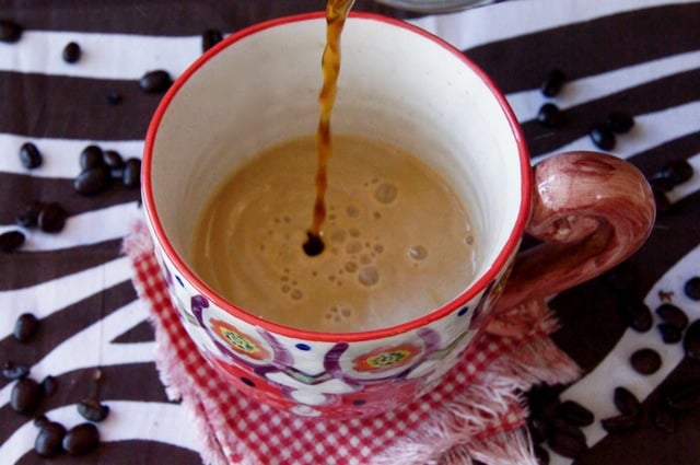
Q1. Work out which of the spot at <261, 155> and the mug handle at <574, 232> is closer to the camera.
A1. The mug handle at <574, 232> is in front.

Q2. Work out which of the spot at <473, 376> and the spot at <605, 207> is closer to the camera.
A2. The spot at <605, 207> is in front.

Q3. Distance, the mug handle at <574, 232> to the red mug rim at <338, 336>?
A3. They're about 6.9 cm apart.

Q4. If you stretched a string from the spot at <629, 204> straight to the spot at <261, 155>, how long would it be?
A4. Best guess: 11.7 cm.

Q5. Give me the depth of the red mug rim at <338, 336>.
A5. Around 31.4 cm.

